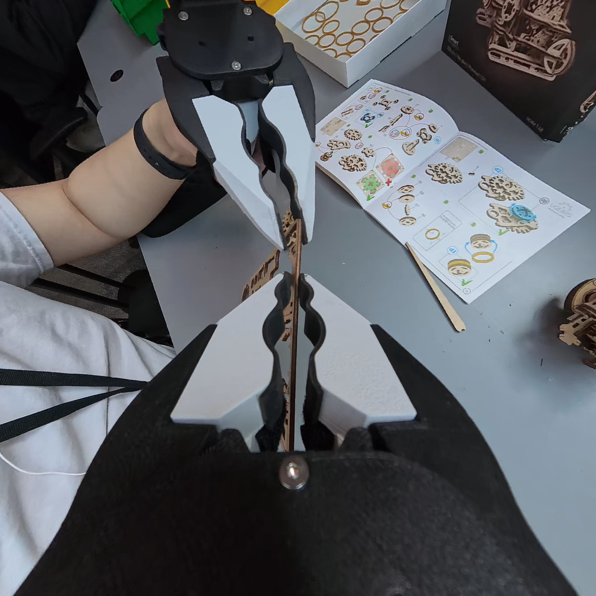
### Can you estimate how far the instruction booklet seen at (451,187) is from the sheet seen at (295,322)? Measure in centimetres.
25.4

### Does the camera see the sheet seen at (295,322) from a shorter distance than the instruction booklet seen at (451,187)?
Yep

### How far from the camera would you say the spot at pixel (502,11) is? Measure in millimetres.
240

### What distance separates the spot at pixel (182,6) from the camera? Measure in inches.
6.0

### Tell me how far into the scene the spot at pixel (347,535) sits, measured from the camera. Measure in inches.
1.7

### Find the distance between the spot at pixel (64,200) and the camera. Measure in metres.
0.319

